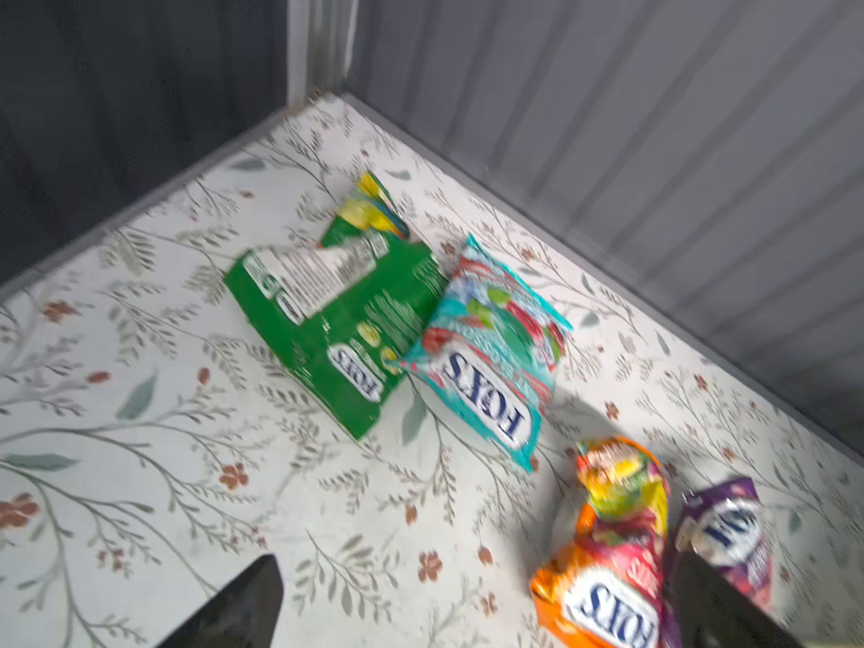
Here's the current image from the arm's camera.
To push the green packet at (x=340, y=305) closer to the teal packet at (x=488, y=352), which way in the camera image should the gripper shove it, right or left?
right
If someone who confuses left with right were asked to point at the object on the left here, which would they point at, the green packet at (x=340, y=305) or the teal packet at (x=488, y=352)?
the teal packet
